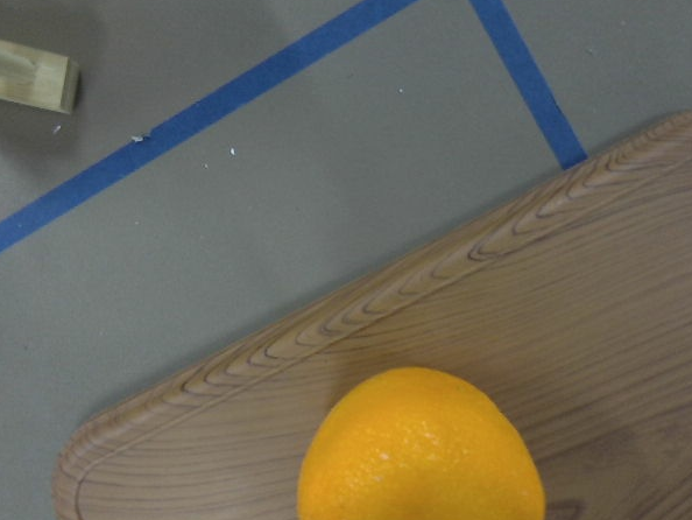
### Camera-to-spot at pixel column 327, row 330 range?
7.6 in

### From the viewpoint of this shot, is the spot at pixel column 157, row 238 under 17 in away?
yep

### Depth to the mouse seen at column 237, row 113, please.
I'd need a view that shows the mouse, and this one doesn't.

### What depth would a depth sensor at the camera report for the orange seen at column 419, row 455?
5.7 in

